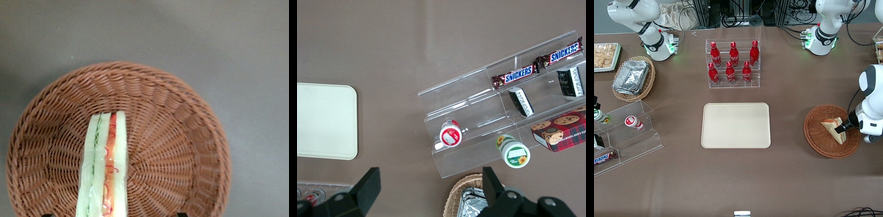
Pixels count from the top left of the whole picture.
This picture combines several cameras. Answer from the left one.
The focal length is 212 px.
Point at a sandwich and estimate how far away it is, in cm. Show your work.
Pixel: (104, 175)
Edge pixels: (80, 175), (126, 179)
Apparent span = √((126 − 80)² + (179 − 175)²) = 46 px
Physical span ≈ 5.2 cm
Distance from the camera = focal length × physical span ÷ apparent span = 212 × 5.2 ÷ 46 = 24.0 cm
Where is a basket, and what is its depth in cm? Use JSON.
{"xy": [187, 142], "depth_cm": 31.8}
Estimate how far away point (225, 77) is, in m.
0.320
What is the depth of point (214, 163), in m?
0.285
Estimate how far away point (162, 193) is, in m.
0.322
